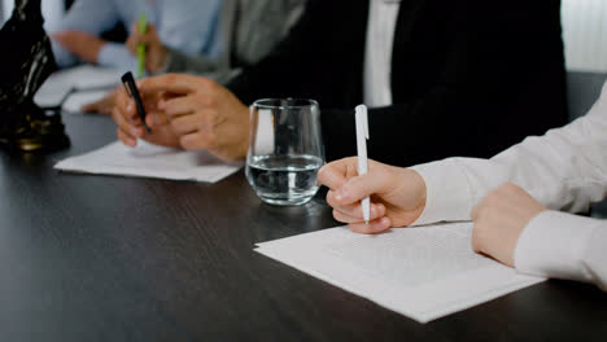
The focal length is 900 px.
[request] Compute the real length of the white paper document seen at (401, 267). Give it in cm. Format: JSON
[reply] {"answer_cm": 27.6}
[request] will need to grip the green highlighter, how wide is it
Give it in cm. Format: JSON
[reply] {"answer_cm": 1.5}
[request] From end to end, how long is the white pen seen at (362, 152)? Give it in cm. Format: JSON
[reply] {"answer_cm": 12.4}
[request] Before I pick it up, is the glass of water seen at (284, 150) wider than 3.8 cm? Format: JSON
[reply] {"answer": true}
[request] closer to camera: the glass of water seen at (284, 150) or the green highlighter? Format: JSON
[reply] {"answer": "glass of water"}
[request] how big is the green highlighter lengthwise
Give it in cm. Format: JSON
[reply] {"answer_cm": 15.3}
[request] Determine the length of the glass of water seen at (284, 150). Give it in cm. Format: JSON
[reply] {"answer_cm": 12.8}
